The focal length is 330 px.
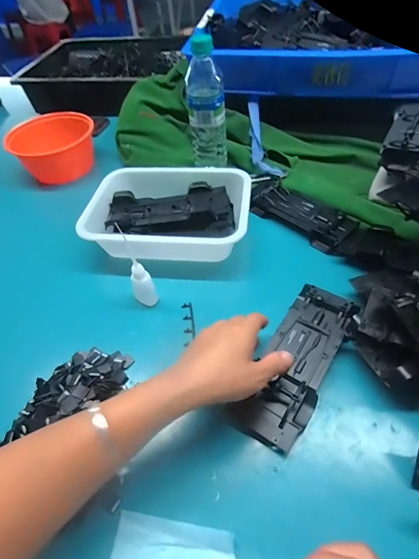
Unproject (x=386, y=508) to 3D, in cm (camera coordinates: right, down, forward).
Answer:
(15.1, 19.5, 27.8)

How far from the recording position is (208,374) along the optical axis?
0.275 m

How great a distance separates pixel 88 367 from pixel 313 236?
1.188 ft

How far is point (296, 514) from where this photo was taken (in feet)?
0.930

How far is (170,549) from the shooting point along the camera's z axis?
10.66 inches

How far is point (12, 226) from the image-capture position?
25.64 inches

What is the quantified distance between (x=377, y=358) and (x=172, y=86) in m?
0.640

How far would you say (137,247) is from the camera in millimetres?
461

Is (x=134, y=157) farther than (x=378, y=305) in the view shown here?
Yes

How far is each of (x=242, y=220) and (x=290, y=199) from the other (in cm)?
13.0

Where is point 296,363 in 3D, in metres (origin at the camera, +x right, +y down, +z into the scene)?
(0.095, 0.091, 0.356)

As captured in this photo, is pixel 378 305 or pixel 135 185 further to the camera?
pixel 135 185

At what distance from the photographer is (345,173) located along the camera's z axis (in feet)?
1.956

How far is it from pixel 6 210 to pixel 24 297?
0.181 metres

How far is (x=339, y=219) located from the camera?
1.605 ft

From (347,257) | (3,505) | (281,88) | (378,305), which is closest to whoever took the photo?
(3,505)

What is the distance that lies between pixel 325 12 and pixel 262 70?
197mm

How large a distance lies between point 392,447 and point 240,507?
153 mm

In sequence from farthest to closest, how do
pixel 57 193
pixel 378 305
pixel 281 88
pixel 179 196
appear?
pixel 57 193 → pixel 281 88 → pixel 179 196 → pixel 378 305

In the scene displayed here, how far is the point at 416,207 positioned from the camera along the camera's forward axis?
374mm

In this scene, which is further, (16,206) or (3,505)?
(16,206)

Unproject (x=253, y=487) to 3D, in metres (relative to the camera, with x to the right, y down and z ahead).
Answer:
(0.040, 0.190, 0.298)

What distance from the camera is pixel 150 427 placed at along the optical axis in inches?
10.07
